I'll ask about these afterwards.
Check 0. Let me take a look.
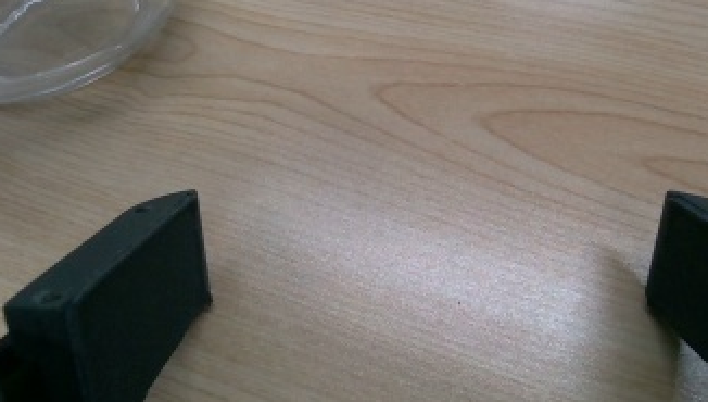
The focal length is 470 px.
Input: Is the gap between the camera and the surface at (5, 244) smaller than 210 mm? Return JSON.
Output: {"value": true}
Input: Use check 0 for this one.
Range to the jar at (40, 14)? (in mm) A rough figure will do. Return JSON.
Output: {"value_mm": 144}
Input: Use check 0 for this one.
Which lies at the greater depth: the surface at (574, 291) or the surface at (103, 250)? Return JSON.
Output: {"value": "surface at (574, 291)"}
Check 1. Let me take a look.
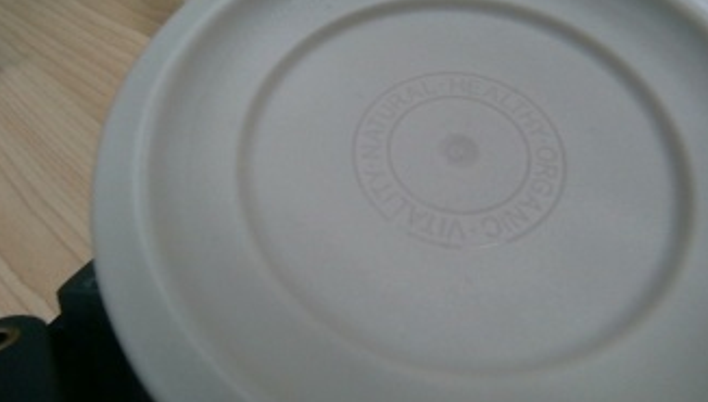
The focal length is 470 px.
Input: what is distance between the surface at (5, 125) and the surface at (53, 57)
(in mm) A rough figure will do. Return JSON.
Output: {"value_mm": 47}
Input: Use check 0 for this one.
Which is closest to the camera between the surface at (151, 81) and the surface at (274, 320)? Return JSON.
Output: {"value": "surface at (274, 320)"}
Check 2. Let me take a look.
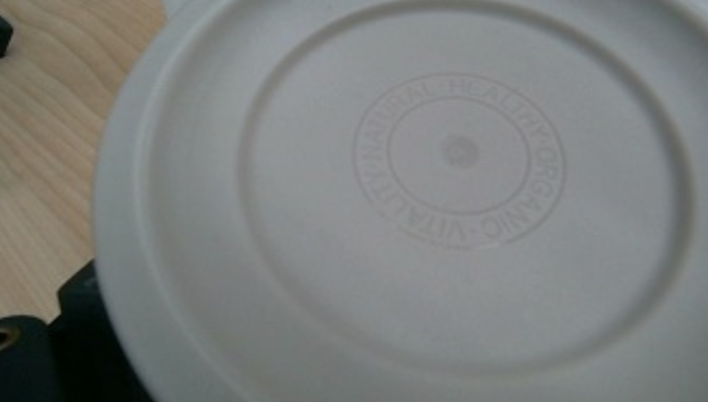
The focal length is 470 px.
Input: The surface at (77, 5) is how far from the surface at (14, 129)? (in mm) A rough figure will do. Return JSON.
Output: {"value_mm": 100}
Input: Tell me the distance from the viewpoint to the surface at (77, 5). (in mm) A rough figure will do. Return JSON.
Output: {"value_mm": 298}
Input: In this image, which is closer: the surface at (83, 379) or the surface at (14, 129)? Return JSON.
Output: {"value": "surface at (83, 379)"}
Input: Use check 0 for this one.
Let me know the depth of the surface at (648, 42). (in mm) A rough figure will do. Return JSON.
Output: {"value_mm": 126}
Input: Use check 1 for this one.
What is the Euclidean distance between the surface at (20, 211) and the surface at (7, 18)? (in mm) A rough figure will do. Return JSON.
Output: {"value_mm": 144}
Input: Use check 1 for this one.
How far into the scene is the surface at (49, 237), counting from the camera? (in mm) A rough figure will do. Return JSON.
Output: {"value_mm": 199}
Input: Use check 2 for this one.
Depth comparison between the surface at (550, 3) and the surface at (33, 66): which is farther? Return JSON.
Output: {"value": "surface at (33, 66)"}
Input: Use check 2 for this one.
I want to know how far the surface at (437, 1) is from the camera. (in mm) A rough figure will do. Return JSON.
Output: {"value_mm": 93}
